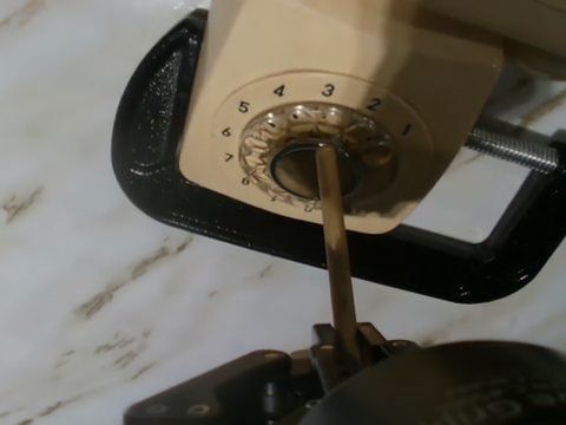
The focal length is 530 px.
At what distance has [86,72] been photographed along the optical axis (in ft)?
1.05

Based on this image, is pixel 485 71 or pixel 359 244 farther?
pixel 359 244

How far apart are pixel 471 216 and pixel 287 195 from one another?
145mm

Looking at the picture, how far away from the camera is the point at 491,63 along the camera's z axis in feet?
0.71

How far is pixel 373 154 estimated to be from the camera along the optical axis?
0.819 ft

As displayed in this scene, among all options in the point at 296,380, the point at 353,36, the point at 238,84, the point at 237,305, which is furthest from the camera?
the point at 237,305

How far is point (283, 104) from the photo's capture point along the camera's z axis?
0.775 ft

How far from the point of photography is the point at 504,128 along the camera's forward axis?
337 millimetres

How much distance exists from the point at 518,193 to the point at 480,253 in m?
0.05

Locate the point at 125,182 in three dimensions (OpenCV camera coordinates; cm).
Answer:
(-10.3, -2.0, 34.3)

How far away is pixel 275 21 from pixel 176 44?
10.1 centimetres

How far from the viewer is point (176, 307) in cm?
41.2

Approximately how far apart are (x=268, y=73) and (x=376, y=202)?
0.10 metres

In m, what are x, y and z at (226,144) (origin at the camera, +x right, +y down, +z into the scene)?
(-0.028, -0.034, 0.268)

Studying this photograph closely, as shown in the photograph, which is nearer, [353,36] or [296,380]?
[296,380]

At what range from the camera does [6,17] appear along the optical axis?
304 mm

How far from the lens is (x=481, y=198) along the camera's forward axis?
1.185 feet

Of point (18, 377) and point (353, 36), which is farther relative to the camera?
point (18, 377)

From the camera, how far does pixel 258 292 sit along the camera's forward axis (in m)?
0.40

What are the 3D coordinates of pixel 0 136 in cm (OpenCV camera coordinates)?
(-18.5, -5.0, 34.1)

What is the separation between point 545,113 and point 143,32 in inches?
9.64

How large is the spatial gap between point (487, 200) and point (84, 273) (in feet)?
0.96

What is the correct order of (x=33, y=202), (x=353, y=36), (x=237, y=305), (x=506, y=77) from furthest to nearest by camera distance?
(x=237, y=305), (x=33, y=202), (x=506, y=77), (x=353, y=36)
